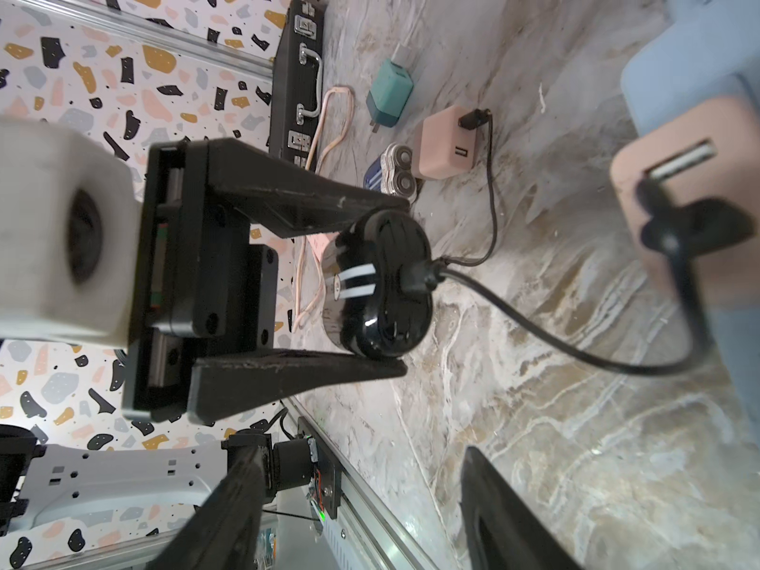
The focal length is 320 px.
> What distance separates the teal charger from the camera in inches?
About 12.5 in.
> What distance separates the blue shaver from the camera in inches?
About 11.2 in.
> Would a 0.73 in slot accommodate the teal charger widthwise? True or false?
false
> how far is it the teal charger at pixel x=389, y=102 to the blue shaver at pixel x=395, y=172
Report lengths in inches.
My estimate is 3.3 in.
